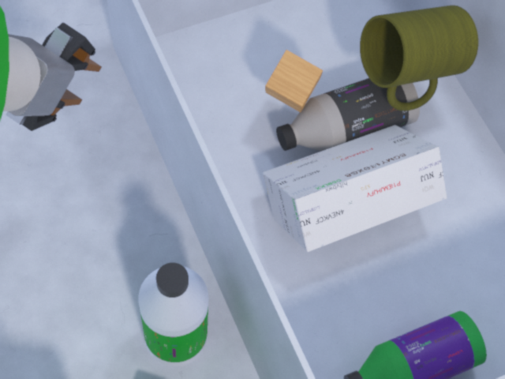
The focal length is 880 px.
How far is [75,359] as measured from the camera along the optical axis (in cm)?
94.5

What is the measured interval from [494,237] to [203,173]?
389 millimetres

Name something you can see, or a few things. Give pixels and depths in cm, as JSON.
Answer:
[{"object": "bottle", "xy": [346, 116], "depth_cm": 102.5}, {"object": "box", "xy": [355, 186], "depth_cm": 93.7}]

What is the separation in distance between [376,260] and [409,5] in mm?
381

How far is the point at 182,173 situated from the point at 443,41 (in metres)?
0.323

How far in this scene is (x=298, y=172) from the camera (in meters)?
0.982

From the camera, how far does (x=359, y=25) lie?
1170 mm

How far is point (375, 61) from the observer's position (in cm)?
102.6

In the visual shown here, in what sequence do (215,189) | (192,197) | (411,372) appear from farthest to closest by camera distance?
1. (192,197)
2. (411,372)
3. (215,189)

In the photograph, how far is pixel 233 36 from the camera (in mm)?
1150

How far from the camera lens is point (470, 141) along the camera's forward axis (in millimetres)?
1097

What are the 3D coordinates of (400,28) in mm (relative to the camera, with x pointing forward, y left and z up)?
(953, -160, 174)

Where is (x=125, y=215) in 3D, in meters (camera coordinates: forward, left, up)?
(1.027, 0.148, -0.030)

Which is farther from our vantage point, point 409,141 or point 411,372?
point 409,141

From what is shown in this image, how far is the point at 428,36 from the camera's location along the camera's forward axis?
0.966m

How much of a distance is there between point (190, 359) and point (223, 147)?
0.270m

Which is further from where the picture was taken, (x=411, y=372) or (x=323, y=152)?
(x=323, y=152)

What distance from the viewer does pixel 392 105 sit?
1.020 m
